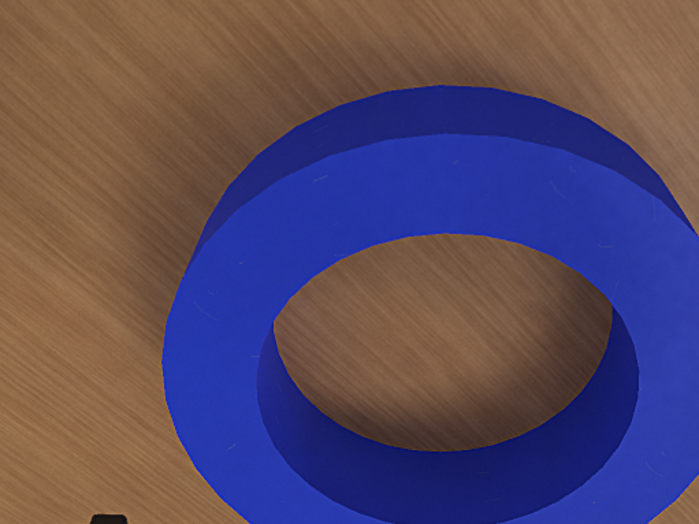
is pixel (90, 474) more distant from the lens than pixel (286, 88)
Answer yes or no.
yes

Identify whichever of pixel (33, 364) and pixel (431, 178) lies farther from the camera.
That would be pixel (33, 364).

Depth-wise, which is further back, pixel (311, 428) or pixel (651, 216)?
It would be pixel (311, 428).

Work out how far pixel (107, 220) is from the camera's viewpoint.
Roughly 6.9 inches.

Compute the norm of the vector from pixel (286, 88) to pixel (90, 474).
I get 4.7 inches.

